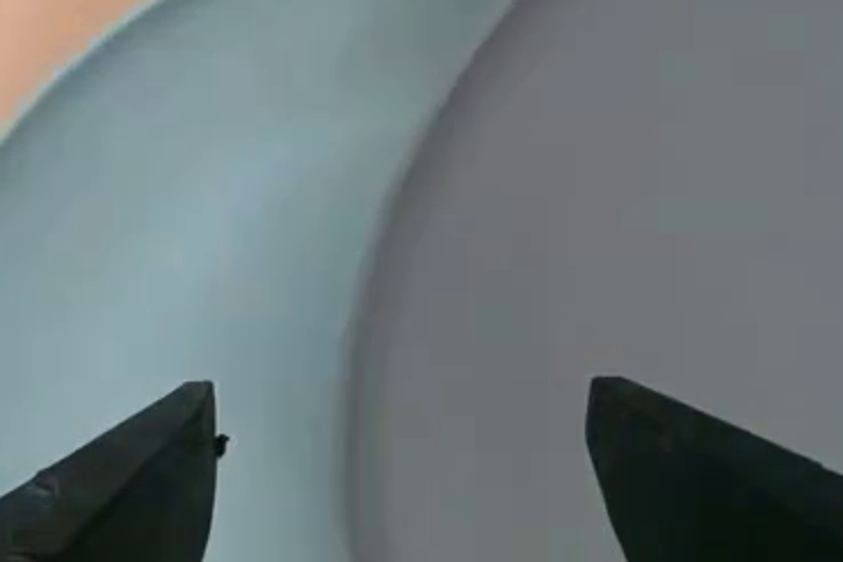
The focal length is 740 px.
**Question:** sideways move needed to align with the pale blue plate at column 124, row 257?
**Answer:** left by 6.3 cm

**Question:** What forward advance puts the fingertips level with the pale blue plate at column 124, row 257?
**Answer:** 8.1 cm

